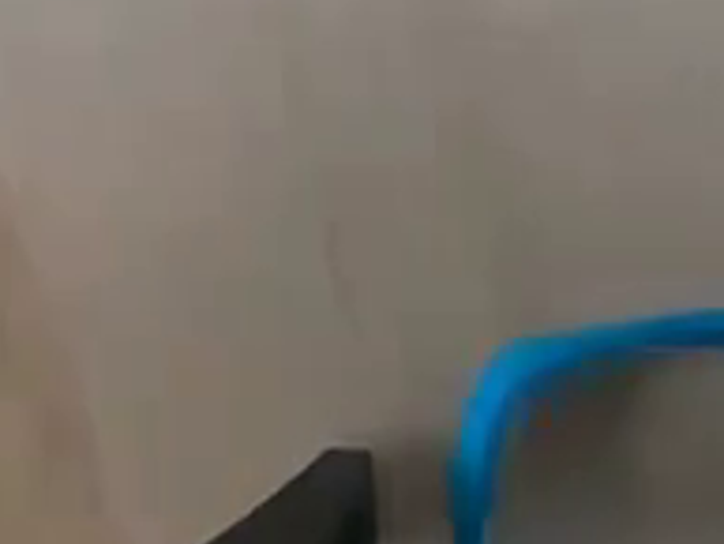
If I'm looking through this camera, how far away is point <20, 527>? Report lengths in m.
approximately 0.114 m

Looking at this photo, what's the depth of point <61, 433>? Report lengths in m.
approximately 0.113 m

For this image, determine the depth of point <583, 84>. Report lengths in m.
approximately 0.109 m

